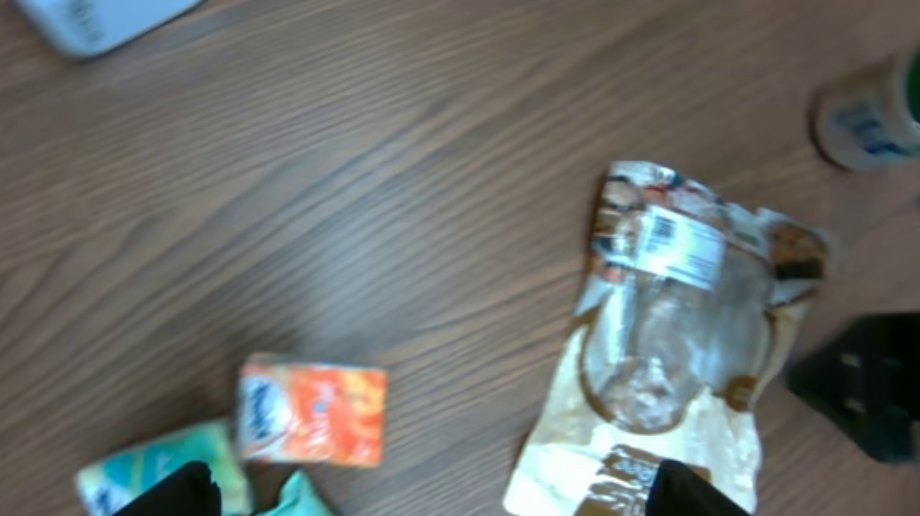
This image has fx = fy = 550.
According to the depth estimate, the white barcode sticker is 12.7 inches from the camera.
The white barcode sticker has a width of 2.0 inches.
